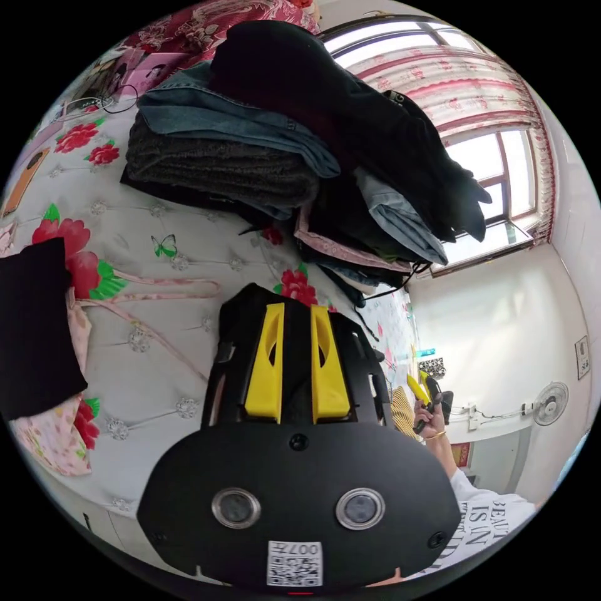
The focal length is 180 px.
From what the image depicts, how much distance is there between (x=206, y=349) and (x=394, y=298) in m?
1.459

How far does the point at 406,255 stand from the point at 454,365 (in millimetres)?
1890

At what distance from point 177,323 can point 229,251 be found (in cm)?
16.9

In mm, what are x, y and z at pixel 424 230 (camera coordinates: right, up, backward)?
(251, 152, -289)

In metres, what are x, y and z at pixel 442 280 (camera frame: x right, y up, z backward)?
(1.804, 0.314, -1.827)

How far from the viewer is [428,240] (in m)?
0.301

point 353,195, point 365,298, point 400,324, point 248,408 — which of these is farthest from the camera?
point 400,324

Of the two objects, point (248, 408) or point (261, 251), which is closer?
point (248, 408)

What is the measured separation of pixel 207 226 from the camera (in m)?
0.287

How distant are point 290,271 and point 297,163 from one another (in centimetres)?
25.7

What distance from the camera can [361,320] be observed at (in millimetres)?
691

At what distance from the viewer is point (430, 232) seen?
0.965ft

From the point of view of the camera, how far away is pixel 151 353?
0.176 meters

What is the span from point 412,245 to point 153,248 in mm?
465

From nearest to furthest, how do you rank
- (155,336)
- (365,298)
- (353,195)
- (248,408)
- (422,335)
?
(248,408), (155,336), (353,195), (365,298), (422,335)

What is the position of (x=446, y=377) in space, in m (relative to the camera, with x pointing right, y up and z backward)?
(1.535, -0.774, -1.400)

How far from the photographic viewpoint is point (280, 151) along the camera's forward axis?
193 millimetres

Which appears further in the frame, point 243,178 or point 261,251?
point 261,251

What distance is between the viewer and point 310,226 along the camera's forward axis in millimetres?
345

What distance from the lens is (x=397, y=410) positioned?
665 mm

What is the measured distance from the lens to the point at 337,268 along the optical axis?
500mm

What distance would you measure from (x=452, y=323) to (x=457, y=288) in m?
0.454

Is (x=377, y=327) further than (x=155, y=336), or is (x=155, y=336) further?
(x=377, y=327)
